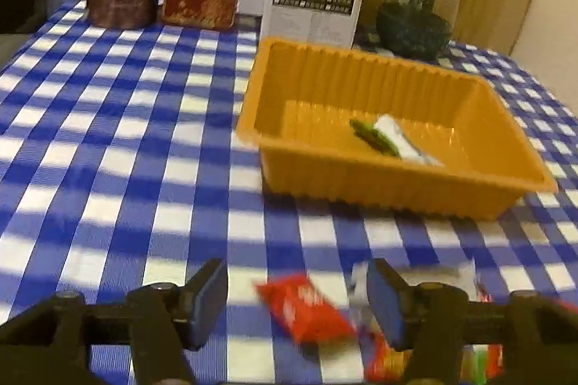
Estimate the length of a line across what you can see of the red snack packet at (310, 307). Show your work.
Actual size ≈ 3.2 cm
Opposite edges: (285, 332), (324, 294)
Size in pixels = √((324 − 285)² + (332 − 294)²) = 54 px
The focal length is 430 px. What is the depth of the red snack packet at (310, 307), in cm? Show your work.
Depth = focal length × actual size ÷ size in pixels = 430 × 3.2 ÷ 54 = 25.5 cm
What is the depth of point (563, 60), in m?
0.67
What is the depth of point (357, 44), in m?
0.67
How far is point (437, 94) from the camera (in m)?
0.48
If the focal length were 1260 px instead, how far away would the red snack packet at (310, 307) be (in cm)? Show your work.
Depth = focal length × actual size ÷ size in pixels = 1260 × 3.2 ÷ 54 = 74.7 cm
